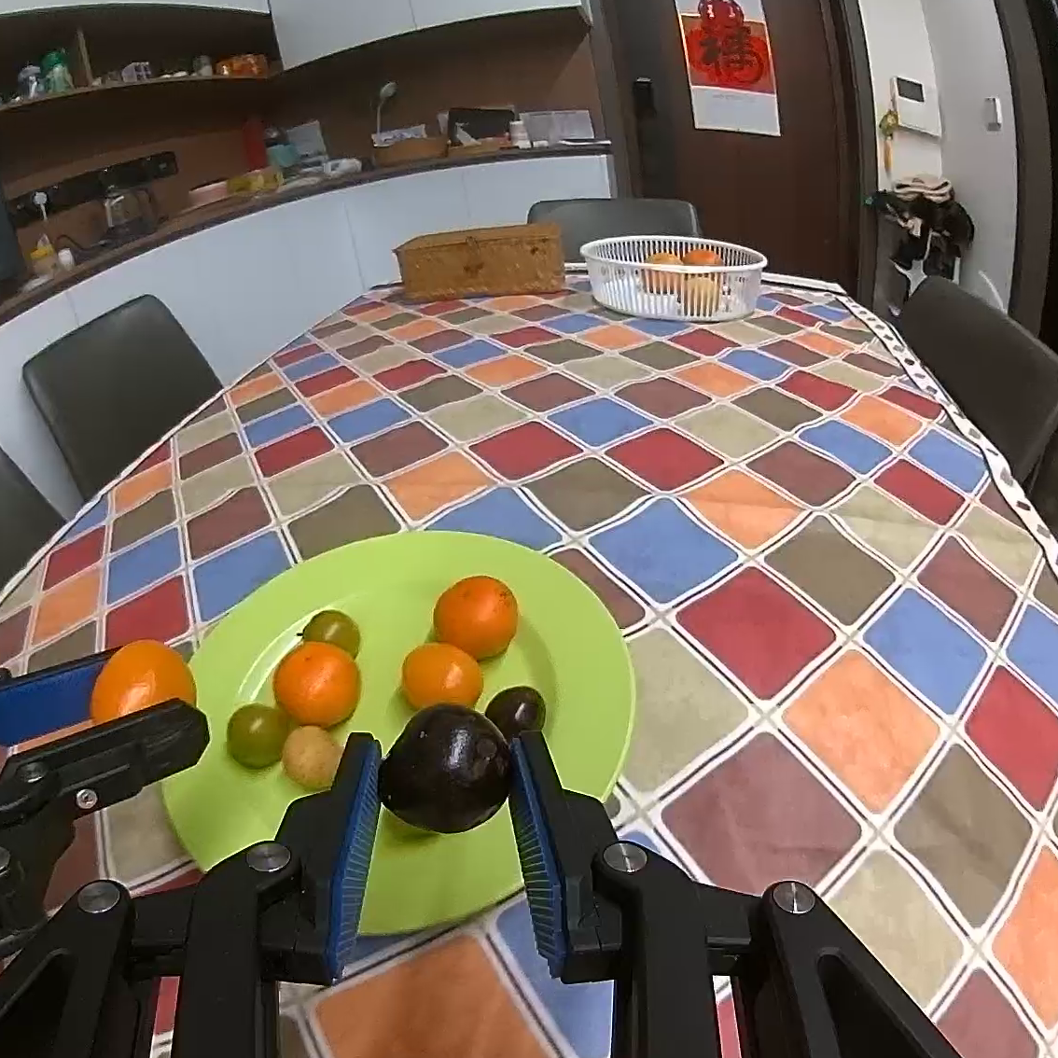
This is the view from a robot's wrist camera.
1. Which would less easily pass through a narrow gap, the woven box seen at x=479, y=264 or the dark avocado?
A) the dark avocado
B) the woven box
B
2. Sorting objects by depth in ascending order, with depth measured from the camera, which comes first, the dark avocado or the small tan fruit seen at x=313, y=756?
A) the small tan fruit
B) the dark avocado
B
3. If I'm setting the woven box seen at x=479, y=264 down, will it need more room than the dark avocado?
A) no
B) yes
B
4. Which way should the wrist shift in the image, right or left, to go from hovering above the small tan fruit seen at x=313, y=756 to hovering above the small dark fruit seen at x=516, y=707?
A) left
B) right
B
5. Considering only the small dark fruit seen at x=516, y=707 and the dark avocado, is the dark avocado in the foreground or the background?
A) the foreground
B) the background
A
